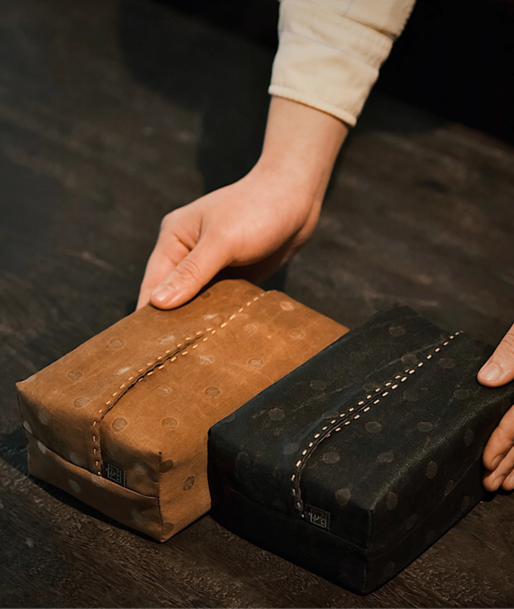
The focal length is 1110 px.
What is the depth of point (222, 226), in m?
0.797
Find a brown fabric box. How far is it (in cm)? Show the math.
Pixel: (162, 399)
Opposite edges: (43, 479), (299, 304)
Apparent size = √((299 - 43)² + (479 - 304)²) = 310 px
Physical size ≈ 19.0 cm
Distance = focal length · physical size / apparent size = 1110 · 19.0 / 310 = 68.0 cm
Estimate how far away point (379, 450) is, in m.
0.633
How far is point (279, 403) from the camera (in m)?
0.666
